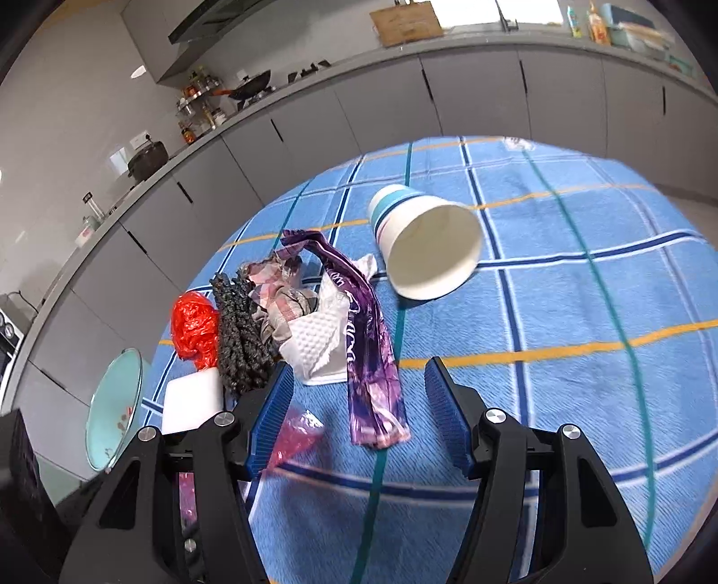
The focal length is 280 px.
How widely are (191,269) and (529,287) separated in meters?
1.55

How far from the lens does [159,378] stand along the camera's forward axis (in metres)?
0.23

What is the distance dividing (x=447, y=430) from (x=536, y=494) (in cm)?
7.3

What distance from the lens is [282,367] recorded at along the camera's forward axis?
4.40 inches

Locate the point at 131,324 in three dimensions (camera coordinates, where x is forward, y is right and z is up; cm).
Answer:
(98.8, -106.1, -13.7)

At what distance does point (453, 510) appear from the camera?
0.324 ft

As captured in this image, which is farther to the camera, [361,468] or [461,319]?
[461,319]

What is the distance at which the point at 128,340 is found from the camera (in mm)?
969

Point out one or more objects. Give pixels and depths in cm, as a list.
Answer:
- blue plaid tablecloth (583, 292): 14.1 cm
- curved grey countertop (312, 80): 100.6 cm

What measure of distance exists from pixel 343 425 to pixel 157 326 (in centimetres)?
139.0

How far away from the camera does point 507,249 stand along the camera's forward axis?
0.19 metres

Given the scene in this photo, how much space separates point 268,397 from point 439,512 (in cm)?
10.1

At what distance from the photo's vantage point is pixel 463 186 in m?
0.27

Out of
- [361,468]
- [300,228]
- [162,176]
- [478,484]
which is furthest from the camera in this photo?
[162,176]

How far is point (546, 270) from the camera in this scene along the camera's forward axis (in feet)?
0.55

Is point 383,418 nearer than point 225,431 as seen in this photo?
No

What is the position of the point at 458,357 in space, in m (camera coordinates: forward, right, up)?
(0.156, 0.062, -0.037)

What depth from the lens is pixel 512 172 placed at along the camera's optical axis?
0.25m
